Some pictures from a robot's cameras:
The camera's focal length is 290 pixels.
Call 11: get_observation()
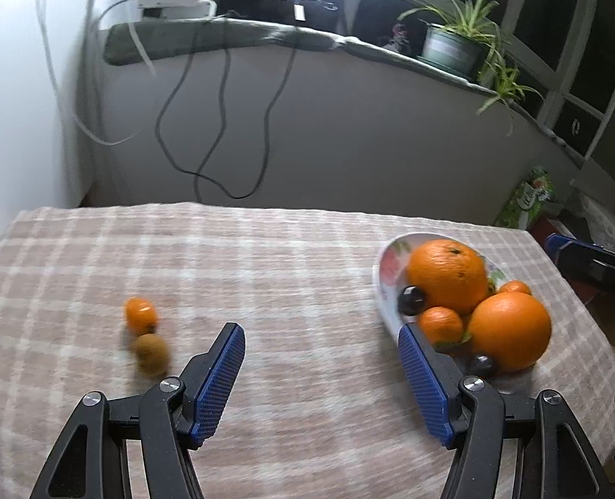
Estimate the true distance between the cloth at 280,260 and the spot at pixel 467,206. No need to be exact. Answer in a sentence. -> I get 29 in.
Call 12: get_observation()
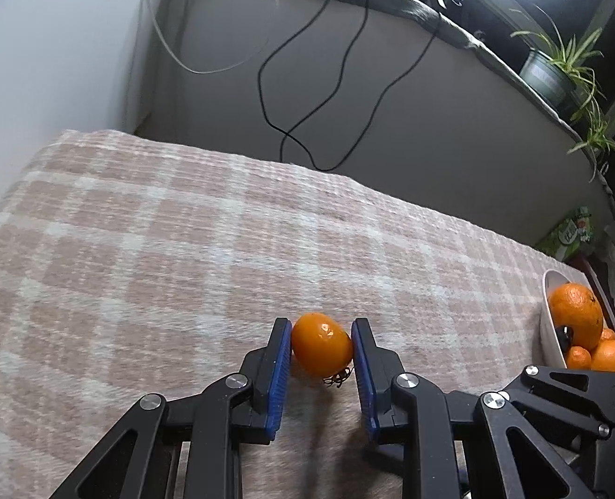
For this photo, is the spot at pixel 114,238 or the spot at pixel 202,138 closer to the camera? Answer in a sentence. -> Pretty sure it's the spot at pixel 114,238.
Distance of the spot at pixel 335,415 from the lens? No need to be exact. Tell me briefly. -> 5 in or so.
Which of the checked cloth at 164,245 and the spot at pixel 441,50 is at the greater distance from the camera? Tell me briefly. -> The spot at pixel 441,50.
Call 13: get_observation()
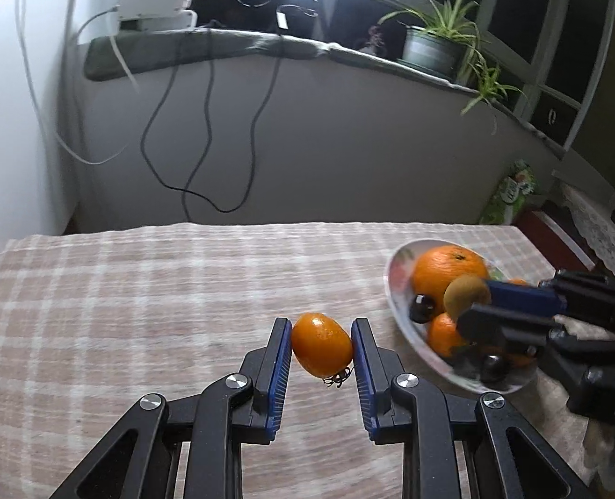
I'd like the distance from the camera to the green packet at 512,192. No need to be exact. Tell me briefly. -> Close to 30 in.
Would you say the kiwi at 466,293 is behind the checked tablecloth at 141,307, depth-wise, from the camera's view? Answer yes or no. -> No.
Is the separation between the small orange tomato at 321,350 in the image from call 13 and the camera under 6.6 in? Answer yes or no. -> Yes.
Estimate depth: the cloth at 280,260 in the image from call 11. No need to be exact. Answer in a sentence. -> The depth is 10 in.
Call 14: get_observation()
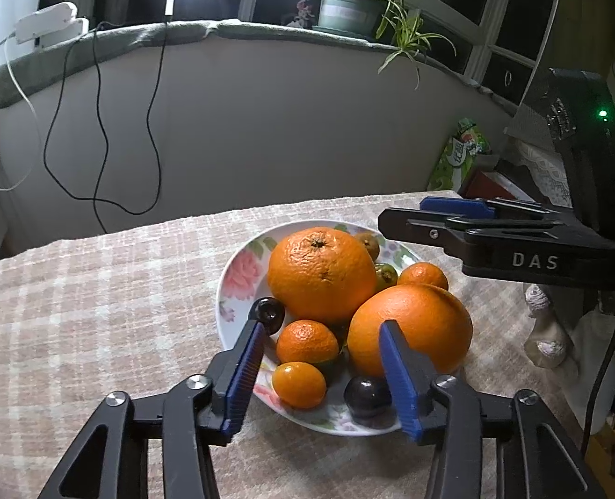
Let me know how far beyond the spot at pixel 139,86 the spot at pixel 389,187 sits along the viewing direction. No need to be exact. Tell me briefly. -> 19 in.
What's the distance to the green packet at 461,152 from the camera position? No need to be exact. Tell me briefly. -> Depth: 30 in.
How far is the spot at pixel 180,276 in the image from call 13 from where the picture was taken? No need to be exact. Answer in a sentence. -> That's 9 in.
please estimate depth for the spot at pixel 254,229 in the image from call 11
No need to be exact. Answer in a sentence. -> The spot at pixel 254,229 in the image from call 11 sits about 11 in away.
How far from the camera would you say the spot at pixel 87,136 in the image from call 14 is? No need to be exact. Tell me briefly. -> Estimated at 14 in.
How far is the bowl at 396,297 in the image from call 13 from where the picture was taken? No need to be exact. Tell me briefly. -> Around 9 in.
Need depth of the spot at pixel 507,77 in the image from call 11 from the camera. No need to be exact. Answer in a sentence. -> The spot at pixel 507,77 in the image from call 11 sits about 15 in away.
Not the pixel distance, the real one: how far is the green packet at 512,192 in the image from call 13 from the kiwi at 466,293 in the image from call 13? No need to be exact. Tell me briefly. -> Looks like 36 in.
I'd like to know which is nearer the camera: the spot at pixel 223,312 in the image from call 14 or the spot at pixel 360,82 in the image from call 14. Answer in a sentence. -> The spot at pixel 223,312 in the image from call 14 is nearer.
